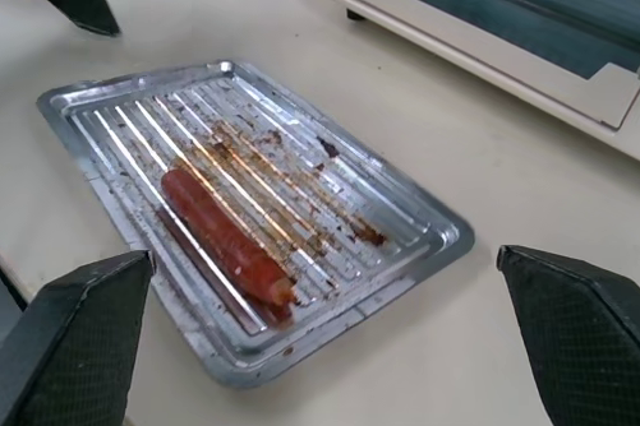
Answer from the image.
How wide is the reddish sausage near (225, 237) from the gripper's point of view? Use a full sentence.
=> To fit around the reddish sausage near (225, 237), the fingers should spread 1.9 centimeters.
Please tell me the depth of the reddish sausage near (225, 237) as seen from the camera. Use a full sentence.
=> The range from the camera to the reddish sausage near (225, 237) is 24.2 centimeters.
